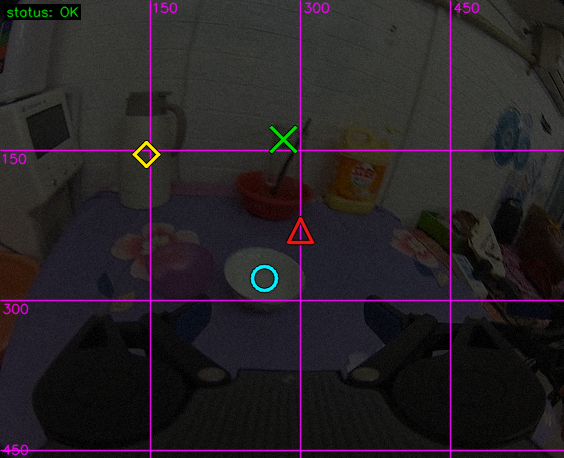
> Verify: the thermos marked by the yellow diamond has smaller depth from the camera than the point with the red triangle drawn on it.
Yes.
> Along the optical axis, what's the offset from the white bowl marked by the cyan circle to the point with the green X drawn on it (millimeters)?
120 mm.
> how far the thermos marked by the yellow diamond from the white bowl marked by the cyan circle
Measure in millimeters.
344 mm.
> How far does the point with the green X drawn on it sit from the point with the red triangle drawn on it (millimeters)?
200 mm.
